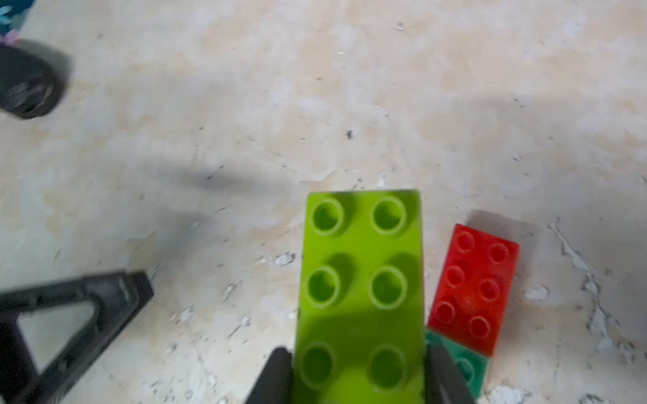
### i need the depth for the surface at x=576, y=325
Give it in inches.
7.4 inches

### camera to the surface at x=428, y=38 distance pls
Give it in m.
0.251 meters

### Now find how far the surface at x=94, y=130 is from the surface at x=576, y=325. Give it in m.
0.392 meters

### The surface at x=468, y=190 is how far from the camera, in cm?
21.9 centimeters

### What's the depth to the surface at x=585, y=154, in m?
0.198 meters

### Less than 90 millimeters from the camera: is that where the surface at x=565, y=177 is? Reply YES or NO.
NO

